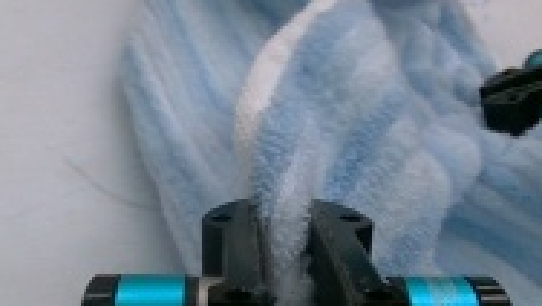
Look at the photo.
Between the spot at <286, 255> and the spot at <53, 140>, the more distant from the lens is the spot at <53, 140>.
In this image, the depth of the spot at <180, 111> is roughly 7 inches.
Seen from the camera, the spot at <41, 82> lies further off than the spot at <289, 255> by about 4 inches.
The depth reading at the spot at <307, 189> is 5 inches.
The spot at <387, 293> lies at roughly 3 inches from the camera.
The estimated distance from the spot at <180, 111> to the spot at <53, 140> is 2 inches.
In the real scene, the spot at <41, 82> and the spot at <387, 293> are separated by 7 inches, point to point.
